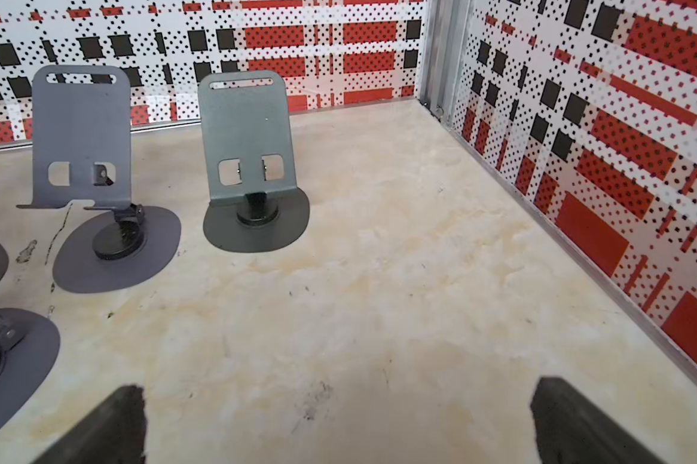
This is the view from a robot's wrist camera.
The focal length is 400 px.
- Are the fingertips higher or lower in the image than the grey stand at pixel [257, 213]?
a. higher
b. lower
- b
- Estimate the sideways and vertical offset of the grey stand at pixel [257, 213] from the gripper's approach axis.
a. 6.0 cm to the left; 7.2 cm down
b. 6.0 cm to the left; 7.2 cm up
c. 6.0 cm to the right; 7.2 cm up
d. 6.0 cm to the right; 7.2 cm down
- a
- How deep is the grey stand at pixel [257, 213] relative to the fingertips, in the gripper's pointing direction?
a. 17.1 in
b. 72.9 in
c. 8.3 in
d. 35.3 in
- c
